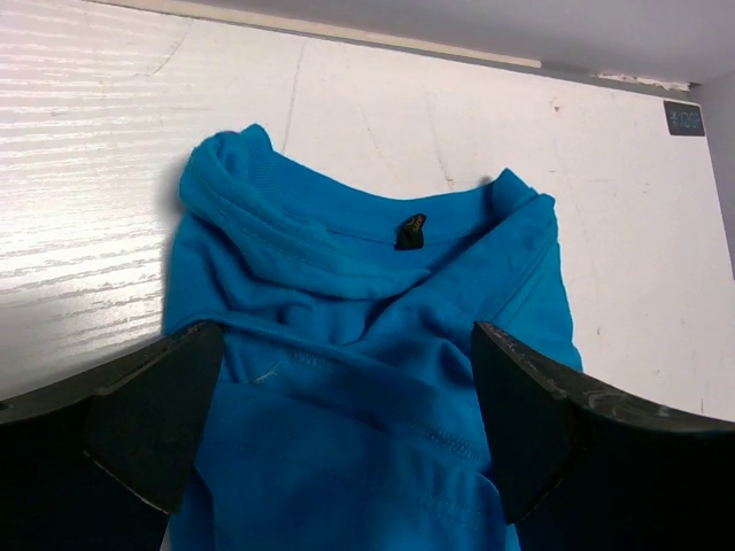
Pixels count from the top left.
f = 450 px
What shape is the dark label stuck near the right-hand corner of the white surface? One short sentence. It's roughly rectangular.
From the collar tag near (410, 231), how far is the spot at (200, 121), in centimeters? Approximately 9.0 centimetres
What distance is the spot at (268, 200) from the camera at, in centimeters? Approximately 15.7 centimetres
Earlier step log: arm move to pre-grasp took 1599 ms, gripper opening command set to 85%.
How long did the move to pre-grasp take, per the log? 1599 ms
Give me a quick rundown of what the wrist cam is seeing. A crumpled blue garment is lying on a scuffed white surface with some wood-grain texture. Two black gripper fingers come in from the lower left and lower right, over the fabric. A pale grey wall or panel runs along the top, and there's a small dark label near the right corner.
Depth to the collar tag near (410, 231), please. Give it in centimeters. Approximately 18.8 centimetres
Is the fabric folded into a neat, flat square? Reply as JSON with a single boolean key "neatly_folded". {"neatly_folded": false}
